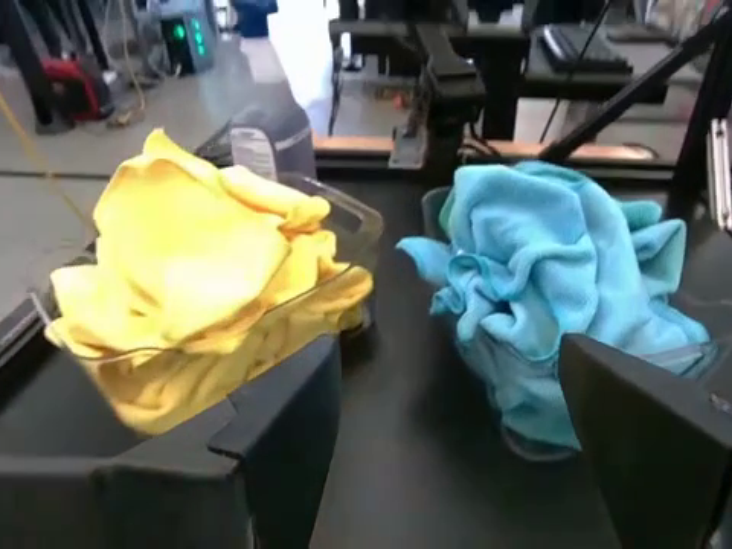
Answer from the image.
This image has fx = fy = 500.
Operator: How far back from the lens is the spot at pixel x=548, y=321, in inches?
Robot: In this image, the depth of the spot at pixel x=548, y=321 is roughly 11.8 in.
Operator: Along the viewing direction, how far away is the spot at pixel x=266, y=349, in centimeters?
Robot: The spot at pixel x=266, y=349 appears at a camera distance of 39.6 cm.
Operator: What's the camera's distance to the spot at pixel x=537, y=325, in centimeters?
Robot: Along the camera's viewing axis, the spot at pixel x=537, y=325 is 30.2 cm out.
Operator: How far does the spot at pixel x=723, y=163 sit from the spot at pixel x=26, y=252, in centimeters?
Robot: The distance of the spot at pixel x=26, y=252 from the spot at pixel x=723, y=163 is about 284.9 cm.
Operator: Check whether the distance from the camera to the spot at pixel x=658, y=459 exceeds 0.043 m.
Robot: yes
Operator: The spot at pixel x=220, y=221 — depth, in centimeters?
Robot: The range from the camera to the spot at pixel x=220, y=221 is 33.9 cm.
